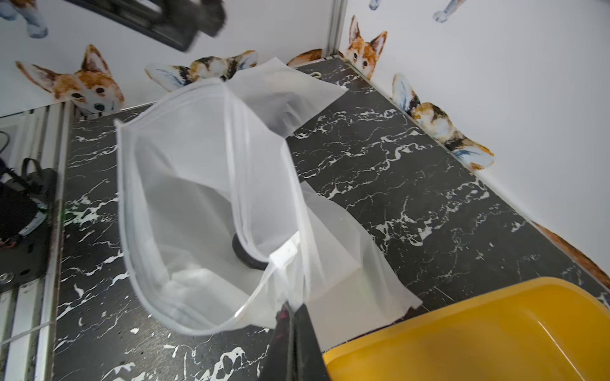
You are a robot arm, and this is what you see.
The depth of the spot at (114, 109) is 55.6 cm.
The depth of the spot at (357, 36) is 60.9 cm.
The depth of the spot at (372, 50) is 57.9 cm.
The depth of the spot at (538, 12) is 30.7 cm.
